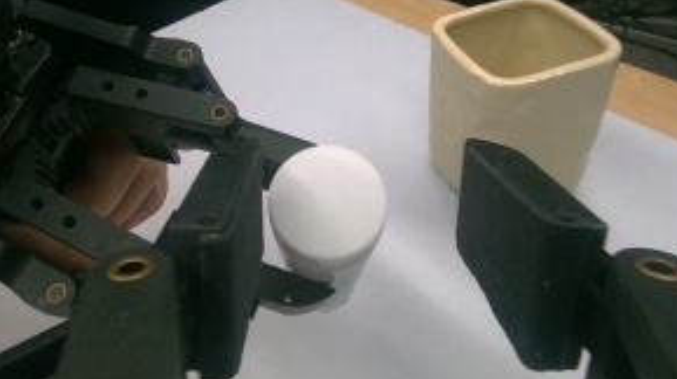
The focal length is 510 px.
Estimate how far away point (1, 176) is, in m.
0.13
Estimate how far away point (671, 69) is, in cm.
148.6
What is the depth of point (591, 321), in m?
0.07
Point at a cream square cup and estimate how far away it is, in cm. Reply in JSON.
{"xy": [525, 59], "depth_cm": 32.7}
